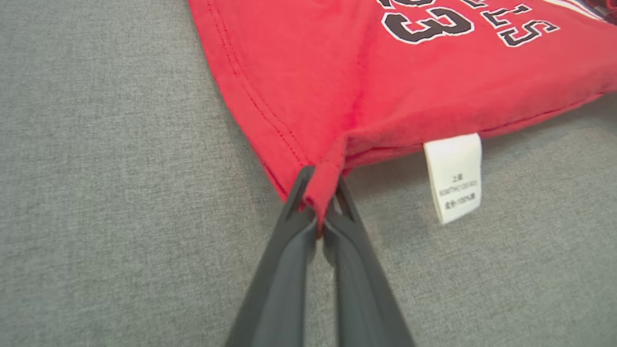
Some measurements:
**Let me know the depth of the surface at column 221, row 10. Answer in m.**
0.189 m.

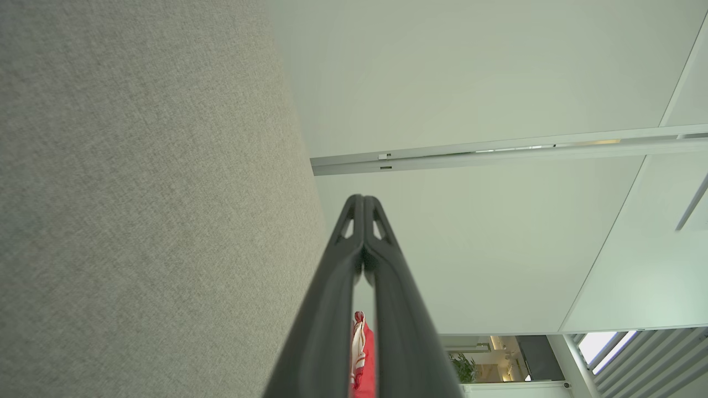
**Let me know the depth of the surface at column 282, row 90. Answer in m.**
0.305 m.

